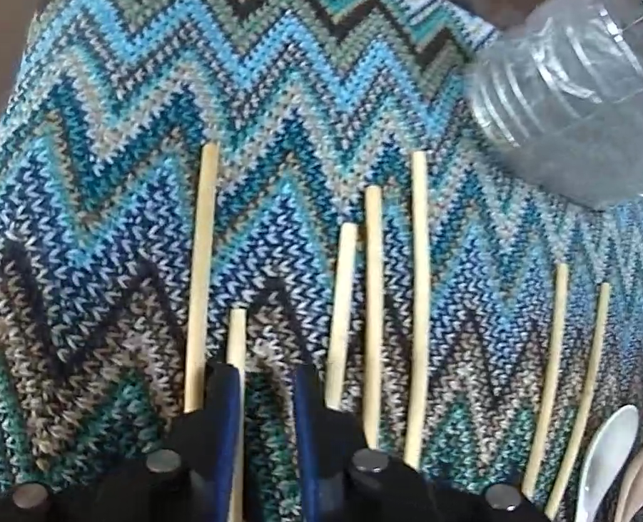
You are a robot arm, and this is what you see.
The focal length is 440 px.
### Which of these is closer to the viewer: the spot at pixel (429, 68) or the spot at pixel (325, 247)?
the spot at pixel (325, 247)

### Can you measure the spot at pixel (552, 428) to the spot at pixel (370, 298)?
~12.7 centimetres

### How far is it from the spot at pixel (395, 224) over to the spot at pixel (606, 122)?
~10.5 centimetres

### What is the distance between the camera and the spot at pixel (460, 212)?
~18.6 centimetres

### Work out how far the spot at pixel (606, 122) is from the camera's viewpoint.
~15.1 centimetres

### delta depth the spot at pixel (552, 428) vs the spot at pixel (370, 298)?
~3.3 centimetres

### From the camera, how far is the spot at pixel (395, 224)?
~17.0 centimetres

